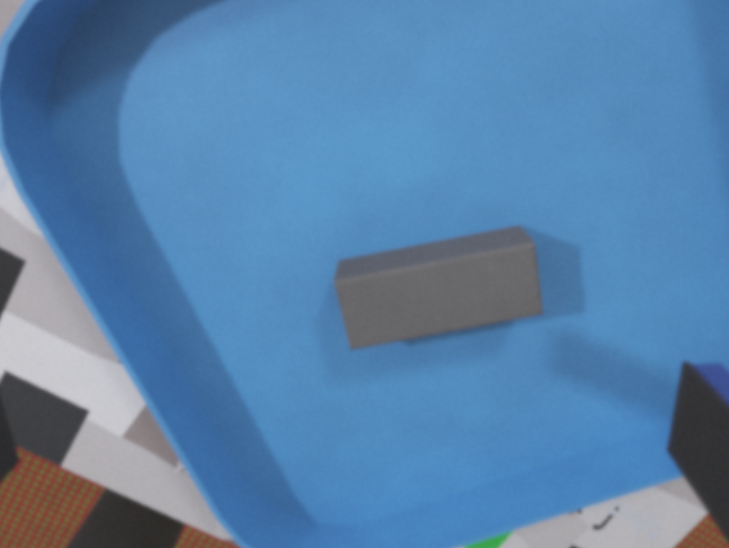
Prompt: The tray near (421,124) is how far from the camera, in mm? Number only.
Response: 218

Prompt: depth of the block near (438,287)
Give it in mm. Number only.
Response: 210

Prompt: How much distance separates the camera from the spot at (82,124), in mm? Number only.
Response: 223

